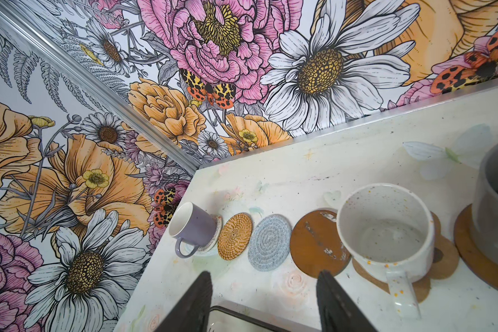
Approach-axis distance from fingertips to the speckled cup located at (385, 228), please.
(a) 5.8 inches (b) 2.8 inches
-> a
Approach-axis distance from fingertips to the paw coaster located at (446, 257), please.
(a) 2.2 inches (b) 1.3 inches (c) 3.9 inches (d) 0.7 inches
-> c
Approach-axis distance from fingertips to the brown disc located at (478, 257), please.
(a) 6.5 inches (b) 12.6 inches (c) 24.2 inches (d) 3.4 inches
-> d
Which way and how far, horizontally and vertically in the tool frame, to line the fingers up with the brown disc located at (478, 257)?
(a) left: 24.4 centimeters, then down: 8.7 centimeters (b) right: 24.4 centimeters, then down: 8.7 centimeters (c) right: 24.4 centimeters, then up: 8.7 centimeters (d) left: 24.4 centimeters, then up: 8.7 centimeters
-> b
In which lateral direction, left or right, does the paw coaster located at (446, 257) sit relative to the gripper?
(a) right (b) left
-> a
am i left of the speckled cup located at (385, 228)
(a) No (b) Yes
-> b
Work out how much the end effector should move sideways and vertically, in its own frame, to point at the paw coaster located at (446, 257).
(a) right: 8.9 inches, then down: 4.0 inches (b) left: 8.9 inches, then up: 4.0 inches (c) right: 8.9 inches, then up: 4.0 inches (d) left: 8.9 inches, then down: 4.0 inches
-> a
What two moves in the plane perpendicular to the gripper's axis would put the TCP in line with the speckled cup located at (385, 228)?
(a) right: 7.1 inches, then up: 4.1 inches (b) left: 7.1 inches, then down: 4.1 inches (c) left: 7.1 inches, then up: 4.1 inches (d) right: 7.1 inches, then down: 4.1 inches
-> d
